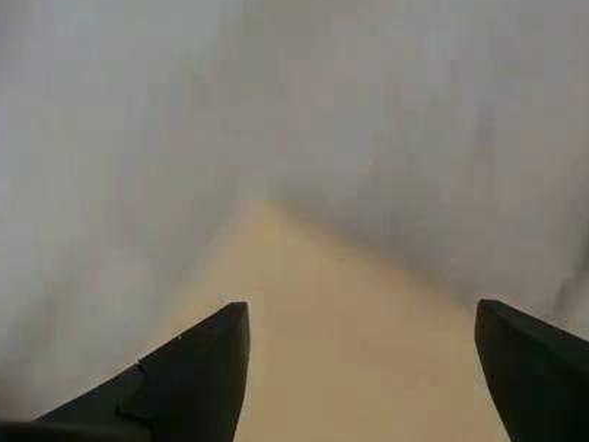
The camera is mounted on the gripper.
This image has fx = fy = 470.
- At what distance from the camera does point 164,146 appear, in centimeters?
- The camera is 23.5 centimeters from point 164,146.
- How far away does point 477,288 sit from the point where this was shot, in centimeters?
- The camera is 20.7 centimeters from point 477,288.
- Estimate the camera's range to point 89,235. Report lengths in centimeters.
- Point 89,235 sits about 24.4 centimeters away.
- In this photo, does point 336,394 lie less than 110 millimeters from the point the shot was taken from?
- no
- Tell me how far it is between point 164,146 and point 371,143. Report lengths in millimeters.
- approx 101 millimeters
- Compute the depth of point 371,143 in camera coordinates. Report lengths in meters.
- The depth is 0.214 meters.
